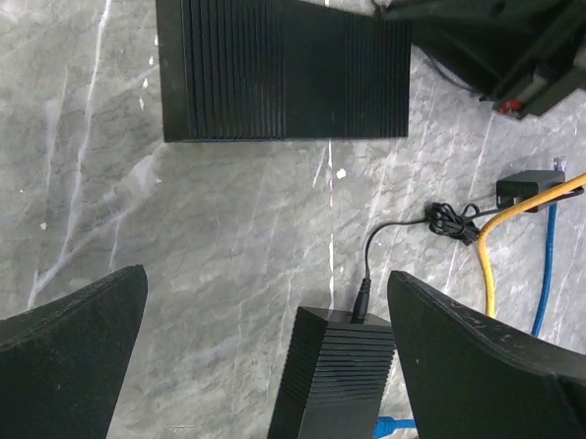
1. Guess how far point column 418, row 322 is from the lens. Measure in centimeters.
11.7
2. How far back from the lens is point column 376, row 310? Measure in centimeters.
30.0
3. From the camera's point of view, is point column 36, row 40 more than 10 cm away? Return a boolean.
True
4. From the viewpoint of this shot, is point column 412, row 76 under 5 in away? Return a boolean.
False
